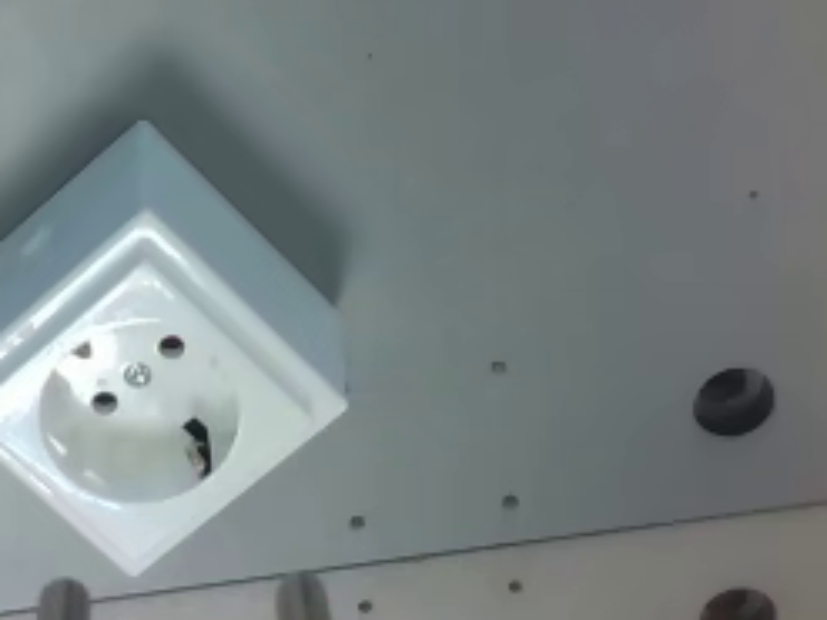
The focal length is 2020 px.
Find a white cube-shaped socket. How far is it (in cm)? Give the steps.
Pixel: (132, 350)
Endpoints: (13, 233), (257, 477)
Span in pixels = sqrt((257 - 13)**2 + (477 - 233)**2) = 345 px
True span ~ 7.3 cm
Depth = focal length * true span / span in pixels = 2020 * 7.3 / 345 = 42.7 cm
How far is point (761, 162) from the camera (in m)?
0.44
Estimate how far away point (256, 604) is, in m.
0.49
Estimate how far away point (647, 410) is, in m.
0.46
